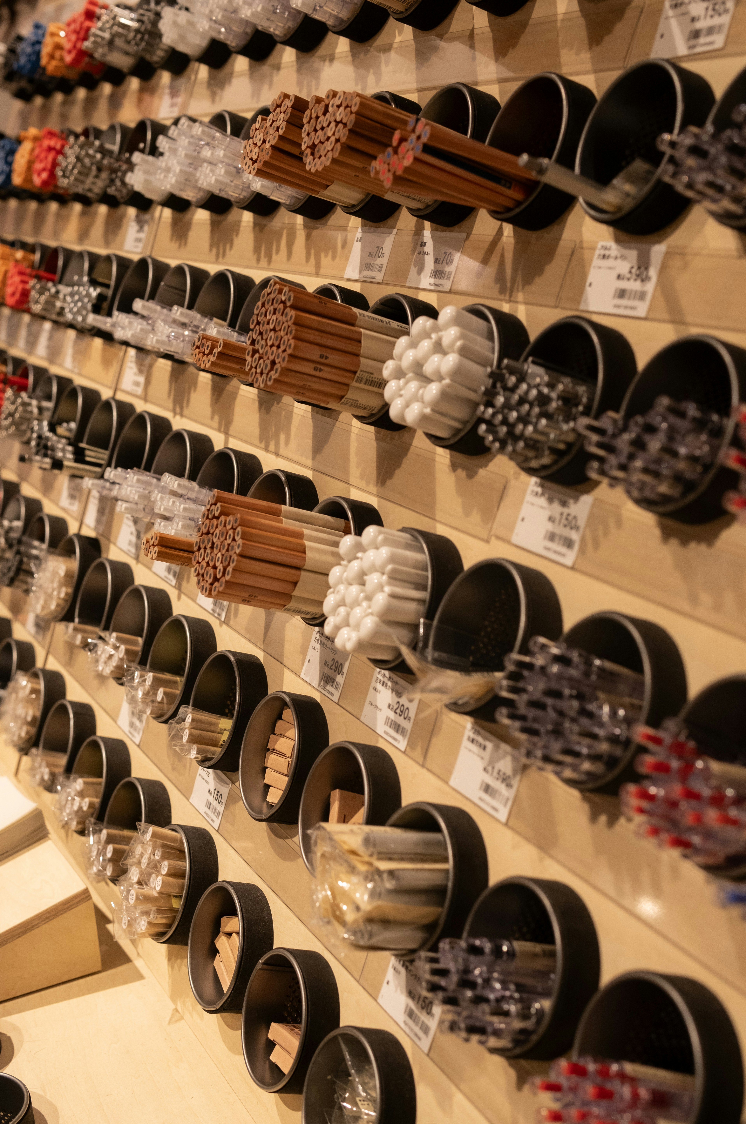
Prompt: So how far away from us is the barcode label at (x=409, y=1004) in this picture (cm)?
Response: 66.4 cm.

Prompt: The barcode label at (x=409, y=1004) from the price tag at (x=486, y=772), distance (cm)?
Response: 12.7 cm.

